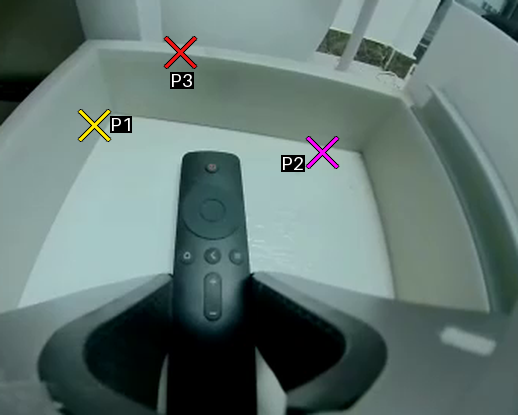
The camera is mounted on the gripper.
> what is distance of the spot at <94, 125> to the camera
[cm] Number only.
13.0
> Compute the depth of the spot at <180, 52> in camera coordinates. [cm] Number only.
11.4
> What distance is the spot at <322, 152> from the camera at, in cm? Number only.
17.8
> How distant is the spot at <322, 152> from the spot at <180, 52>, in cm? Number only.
12.7
